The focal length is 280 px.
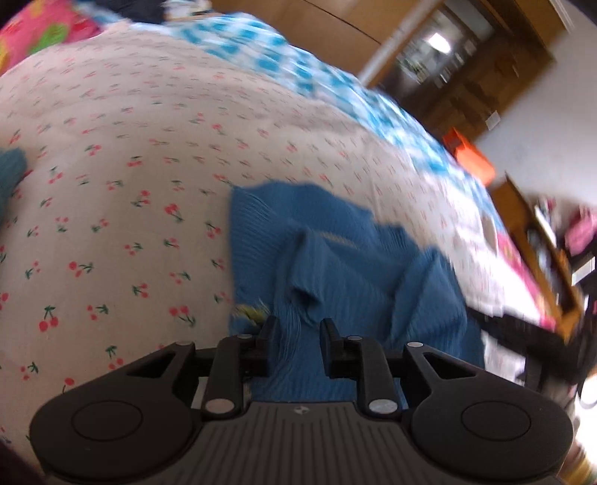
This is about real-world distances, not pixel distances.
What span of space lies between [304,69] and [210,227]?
0.68 meters

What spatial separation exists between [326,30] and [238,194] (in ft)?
6.87

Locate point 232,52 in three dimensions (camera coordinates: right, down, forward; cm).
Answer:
(-15.2, -46.1, 48.0)

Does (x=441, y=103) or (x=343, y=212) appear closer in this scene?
(x=343, y=212)

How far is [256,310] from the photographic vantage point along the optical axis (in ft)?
0.60

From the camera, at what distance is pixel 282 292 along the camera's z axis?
0.617 feet

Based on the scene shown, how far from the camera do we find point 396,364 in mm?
90

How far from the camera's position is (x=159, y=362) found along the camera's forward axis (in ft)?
0.26

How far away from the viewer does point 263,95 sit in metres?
0.41

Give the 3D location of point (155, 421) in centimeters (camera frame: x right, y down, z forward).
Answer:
(-3.3, 3.7, 4.9)

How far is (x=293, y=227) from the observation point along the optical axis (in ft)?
0.75

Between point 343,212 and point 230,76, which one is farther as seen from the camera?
point 230,76

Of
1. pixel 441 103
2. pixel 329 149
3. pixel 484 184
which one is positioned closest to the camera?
pixel 329 149

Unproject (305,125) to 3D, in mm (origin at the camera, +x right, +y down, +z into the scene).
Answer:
(7, -199, 382)

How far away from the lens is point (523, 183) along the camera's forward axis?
1.59 m

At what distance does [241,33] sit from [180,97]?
2.254 ft

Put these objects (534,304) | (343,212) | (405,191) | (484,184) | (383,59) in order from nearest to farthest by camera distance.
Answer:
(343,212), (405,191), (534,304), (484,184), (383,59)

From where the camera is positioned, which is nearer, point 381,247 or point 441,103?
point 381,247

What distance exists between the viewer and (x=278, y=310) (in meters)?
0.18

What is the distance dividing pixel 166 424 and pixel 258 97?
1.519 feet

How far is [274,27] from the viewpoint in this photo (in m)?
1.49

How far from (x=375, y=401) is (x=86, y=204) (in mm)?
208

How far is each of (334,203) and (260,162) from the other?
0.10 metres
